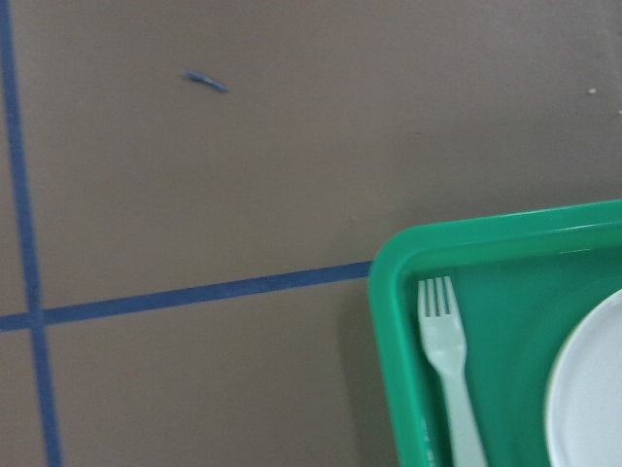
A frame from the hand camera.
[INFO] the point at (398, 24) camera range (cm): 30.6
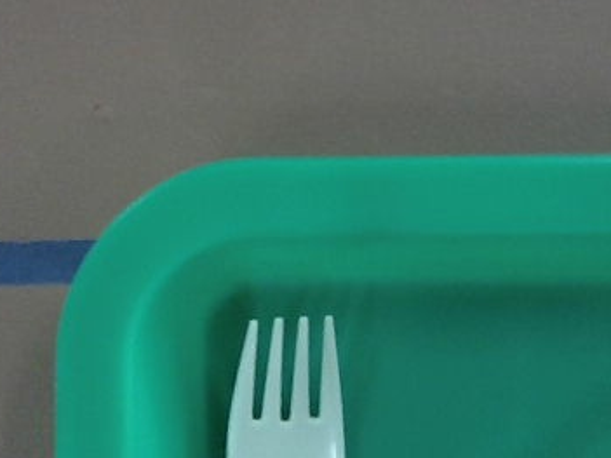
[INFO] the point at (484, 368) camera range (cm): 17.9
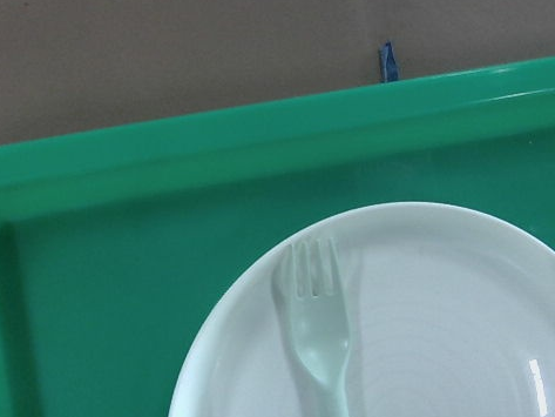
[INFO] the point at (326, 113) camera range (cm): 20.3
